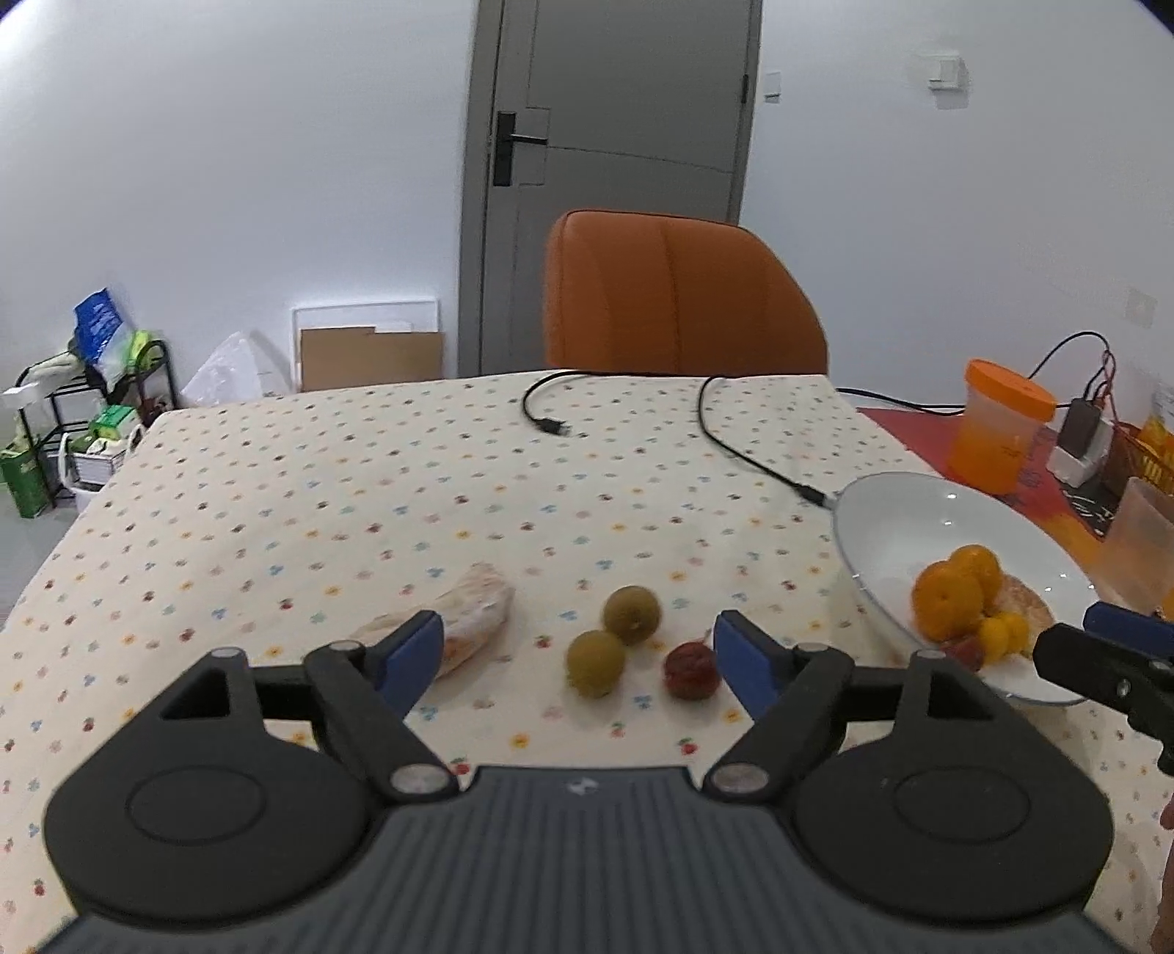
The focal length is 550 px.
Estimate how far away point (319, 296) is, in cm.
146.2
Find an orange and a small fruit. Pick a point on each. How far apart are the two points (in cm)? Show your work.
Orange: pixel (947, 597), depth ≈ 23.1 cm
Small fruit: pixel (596, 657), depth ≈ 21.2 cm
Offset across the image ≈ 18.3 cm
Depth offset = 23.1 − 21.2 = 1.9 cm
Distance = √(offset across the image² + depth offset²) = √(18.3² + 1.9²) = 18.4 cm
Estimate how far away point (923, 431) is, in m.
0.521
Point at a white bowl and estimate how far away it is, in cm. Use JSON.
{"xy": [894, 525], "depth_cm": 31.5}
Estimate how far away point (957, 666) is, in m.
0.081
